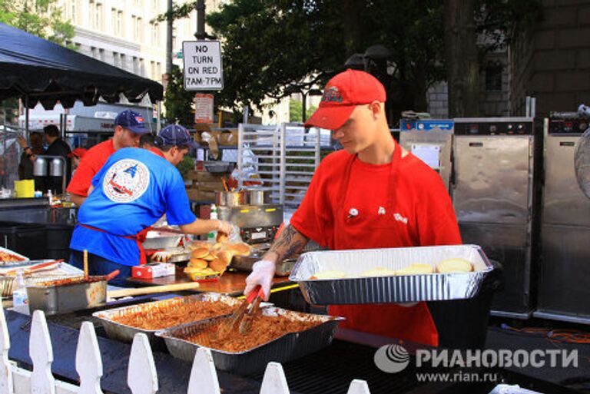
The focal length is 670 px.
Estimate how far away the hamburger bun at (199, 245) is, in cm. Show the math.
Edge pixels: (187, 246), (209, 243)
True size ≈ 18.1 cm
Size in pixels = sqrt((209 - 187)^2 + (246 - 243)^2) = 22 px
Depth = focal length * true size / size in pixels = 670 * 18.1 / 22 = 551.2 cm
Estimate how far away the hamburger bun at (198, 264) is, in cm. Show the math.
Edge pixels: (187, 263), (208, 264)
True size ≈ 15.2 cm
Size in pixels = sqrt((208 - 187)^2 + (264 - 263)^2) = 21 px
Depth = focal length * true size / size in pixels = 670 * 15.2 / 21 = 485.0 cm
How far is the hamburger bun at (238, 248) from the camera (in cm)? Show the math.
Edge pixels: (226, 248), (251, 248)
True size ≈ 19.8 cm
Size in pixels = 251 - 226 = 25 px
Depth = focal length * true size / size in pixels = 670 * 19.8 / 25 = 530.6 cm
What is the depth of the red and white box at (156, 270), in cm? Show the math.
Edge pixels: (131, 274), (175, 268)
True size ≈ 32.2 cm
Size in pixels = sqrt((175 - 131)^2 + (274 - 268)^2) = 44 px
Depth = focal length * true size / size in pixels = 670 * 32.2 / 44 = 490.3 cm
